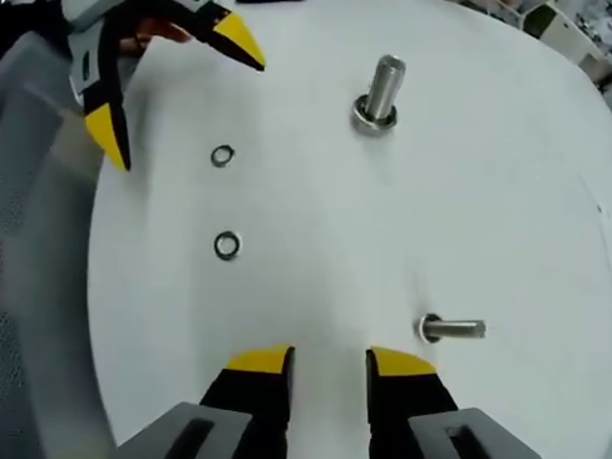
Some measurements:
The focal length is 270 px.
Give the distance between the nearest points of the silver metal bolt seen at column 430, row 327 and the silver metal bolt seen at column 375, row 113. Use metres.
approximately 0.133 m
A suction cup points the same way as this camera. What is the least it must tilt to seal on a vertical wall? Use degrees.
approximately 72°
